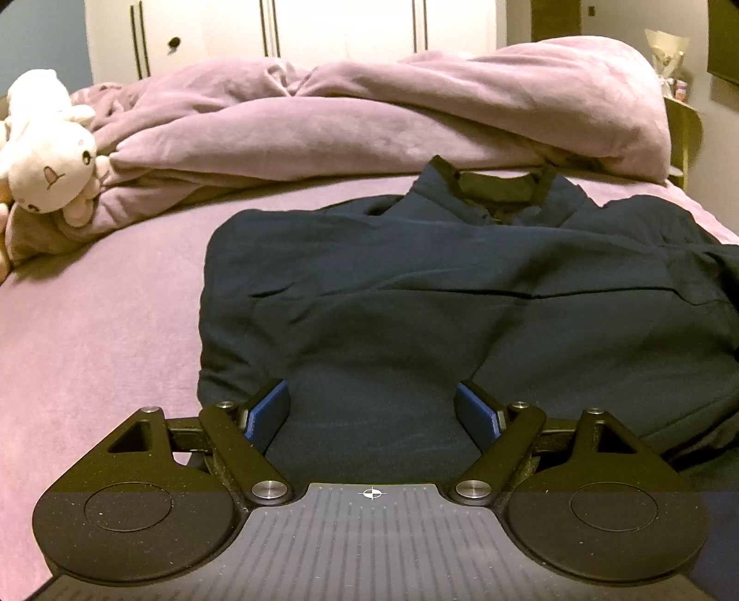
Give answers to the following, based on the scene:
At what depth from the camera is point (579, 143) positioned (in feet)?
1.31

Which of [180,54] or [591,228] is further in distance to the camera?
[180,54]

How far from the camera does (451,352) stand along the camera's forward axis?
0.536 ft

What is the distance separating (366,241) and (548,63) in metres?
0.46

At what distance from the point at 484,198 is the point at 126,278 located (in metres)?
0.40

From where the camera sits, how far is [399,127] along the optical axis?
1.355ft

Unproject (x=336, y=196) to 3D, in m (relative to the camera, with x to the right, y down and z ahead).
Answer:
(-0.041, -0.134, 0.408)

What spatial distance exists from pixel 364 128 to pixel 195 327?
321 mm

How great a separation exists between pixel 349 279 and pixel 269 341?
0.173 feet

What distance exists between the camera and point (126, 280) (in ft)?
1.04

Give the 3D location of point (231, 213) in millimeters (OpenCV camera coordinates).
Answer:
(-177, -119, 407)

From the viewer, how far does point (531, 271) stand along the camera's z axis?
0.18 metres

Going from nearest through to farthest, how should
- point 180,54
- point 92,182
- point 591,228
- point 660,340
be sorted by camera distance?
point 660,340 < point 591,228 < point 92,182 < point 180,54

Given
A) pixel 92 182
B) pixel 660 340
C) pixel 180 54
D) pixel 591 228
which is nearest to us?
pixel 660 340

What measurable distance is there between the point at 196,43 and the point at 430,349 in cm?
206.1

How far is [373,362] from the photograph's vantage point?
16.2 cm

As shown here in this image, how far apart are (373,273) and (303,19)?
73.06 inches

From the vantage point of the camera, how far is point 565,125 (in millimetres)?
383

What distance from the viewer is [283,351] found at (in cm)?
16.7

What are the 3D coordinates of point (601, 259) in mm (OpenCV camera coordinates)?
(150, -30, 187)

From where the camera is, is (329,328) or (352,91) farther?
(352,91)

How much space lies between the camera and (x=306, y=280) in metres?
0.18

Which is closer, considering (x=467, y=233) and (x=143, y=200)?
(x=467, y=233)
